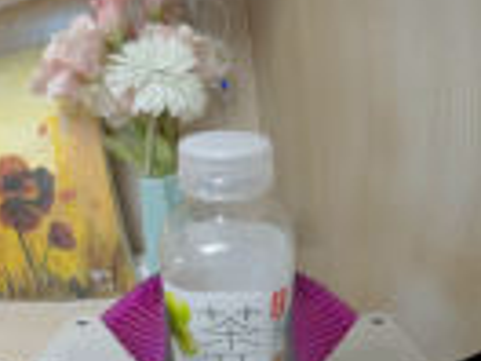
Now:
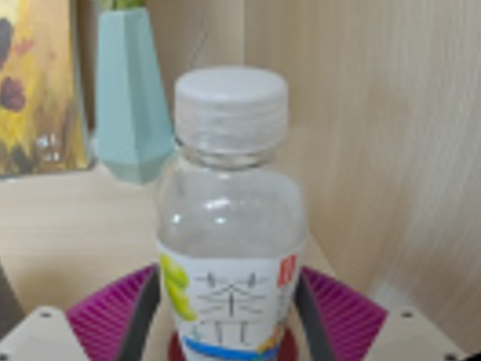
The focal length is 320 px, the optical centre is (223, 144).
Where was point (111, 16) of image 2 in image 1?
[150, 182]
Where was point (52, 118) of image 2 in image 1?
[103, 256]
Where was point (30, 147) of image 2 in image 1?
[85, 279]
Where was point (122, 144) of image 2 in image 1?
hidden
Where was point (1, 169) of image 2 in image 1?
[58, 295]
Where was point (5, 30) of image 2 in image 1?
[46, 179]
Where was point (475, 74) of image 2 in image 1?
[434, 282]
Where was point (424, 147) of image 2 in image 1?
[401, 311]
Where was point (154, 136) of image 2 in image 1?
hidden
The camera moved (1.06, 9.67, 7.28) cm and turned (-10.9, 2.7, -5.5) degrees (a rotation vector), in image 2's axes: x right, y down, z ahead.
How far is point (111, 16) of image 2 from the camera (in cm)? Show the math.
In image 1: (150, 182)
Lens distortion: too large to triangulate
Estimated depth ≈ 29.1 cm
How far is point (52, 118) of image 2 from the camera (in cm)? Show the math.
In image 1: (103, 256)
Lens distortion: too large to triangulate
Estimated depth ≈ 36.8 cm
